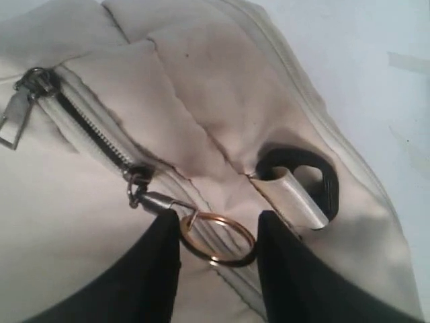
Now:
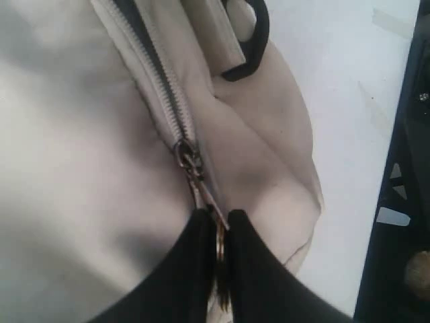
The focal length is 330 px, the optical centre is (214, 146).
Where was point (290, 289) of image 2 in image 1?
on the gripper
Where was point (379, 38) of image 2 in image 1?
[397, 80]
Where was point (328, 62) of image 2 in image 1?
[350, 113]
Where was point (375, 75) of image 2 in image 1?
[401, 117]
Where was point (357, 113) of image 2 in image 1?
[392, 160]
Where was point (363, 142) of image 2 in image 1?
[406, 189]
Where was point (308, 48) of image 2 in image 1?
[327, 103]
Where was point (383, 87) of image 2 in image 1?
[413, 128]
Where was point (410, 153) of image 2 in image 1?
out of view
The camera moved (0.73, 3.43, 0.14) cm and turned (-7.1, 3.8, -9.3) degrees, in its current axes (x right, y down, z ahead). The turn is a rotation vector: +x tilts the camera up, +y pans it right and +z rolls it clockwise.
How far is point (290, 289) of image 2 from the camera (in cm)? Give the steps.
In image 1: it moves with the camera, so can't triangulate
Depth ≈ 7.1 cm
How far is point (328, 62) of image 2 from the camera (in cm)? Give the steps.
In image 1: (350, 113)
Lens distortion: small
With the camera's turn undone = (350, 113) rotated by (7.1, -3.8, 9.3) degrees = (334, 93)
Disparity in y = 93 - 62 = 31 px
Pixels from centre = 93 - 146 = -53 px
Depth = (focal length * move down - pixels from centre * move ahead) / disparity = (330 * 3.43 - (-53) * 0.14) / 31 = (1131.9 - (-7.42)) / 31 = 1139.32 / 31 = 36.8 cm
